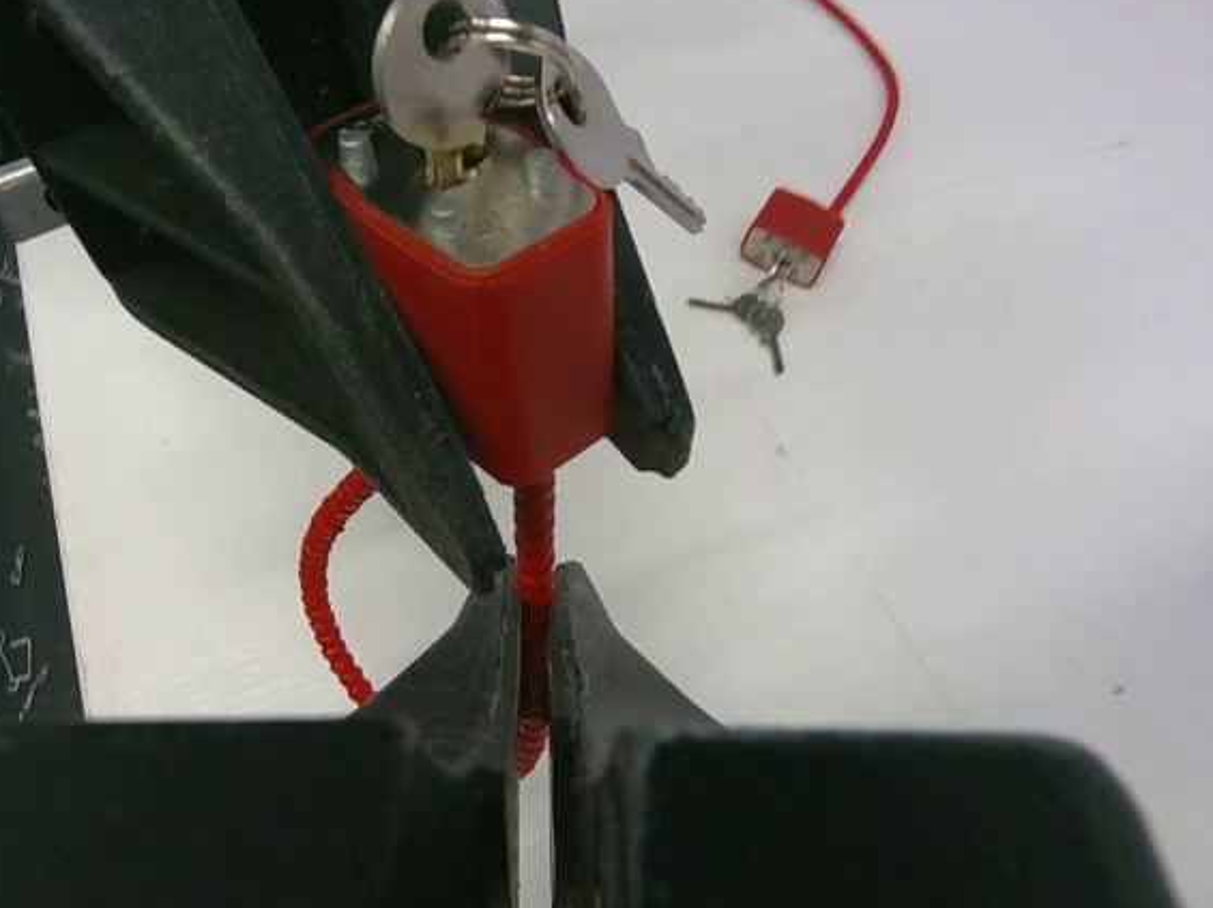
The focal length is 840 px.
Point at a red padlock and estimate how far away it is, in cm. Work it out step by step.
Pixel: (494, 262)
Edge pixels: (403, 318), (609, 212)
Size in the image = sqrt((609 - 403)^2 + (318 - 212)^2) = 232 px
True size: about 2.2 cm
Distance from the camera = focal length * true size / size in the image = 840 * 2.2 / 232 = 8.0 cm
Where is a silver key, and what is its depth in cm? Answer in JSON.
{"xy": [604, 147], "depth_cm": 8.4}
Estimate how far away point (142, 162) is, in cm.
10.4
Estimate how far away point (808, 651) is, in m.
0.26
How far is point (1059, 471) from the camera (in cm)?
30.6
